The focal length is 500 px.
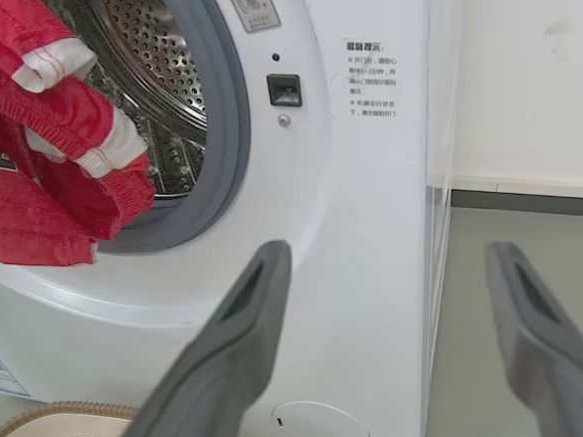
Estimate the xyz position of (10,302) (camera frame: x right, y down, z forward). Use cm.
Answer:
(-30.9, 9.4, 60.3)

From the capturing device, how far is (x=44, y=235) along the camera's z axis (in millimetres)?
384

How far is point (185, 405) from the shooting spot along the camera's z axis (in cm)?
7.6

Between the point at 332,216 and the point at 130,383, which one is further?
the point at 130,383

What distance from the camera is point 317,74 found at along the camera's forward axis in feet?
1.102

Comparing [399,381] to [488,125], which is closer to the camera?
[399,381]

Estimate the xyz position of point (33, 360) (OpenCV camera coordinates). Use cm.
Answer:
(-32.1, 17.9, 67.7)

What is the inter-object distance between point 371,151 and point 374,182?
2.5cm

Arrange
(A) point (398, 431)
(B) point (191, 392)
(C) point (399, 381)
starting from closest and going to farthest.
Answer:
(B) point (191, 392), (C) point (399, 381), (A) point (398, 431)

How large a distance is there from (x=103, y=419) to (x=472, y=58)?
31.06 inches

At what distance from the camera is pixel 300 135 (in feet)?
1.213

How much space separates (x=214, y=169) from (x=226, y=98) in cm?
6.0

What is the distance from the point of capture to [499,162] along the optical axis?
94.6cm

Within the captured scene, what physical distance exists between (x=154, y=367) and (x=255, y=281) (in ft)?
1.757

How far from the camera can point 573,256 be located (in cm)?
85.7

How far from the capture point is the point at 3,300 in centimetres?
60.6

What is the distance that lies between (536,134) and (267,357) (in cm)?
94.3

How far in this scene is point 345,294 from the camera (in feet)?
1.397

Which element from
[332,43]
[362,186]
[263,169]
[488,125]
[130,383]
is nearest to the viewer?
[332,43]

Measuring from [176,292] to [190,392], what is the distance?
46.4cm

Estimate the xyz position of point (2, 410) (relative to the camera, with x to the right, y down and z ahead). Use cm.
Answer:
(-41.7, 28.0, 78.3)

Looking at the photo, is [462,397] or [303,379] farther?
[462,397]

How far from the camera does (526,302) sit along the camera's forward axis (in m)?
0.086
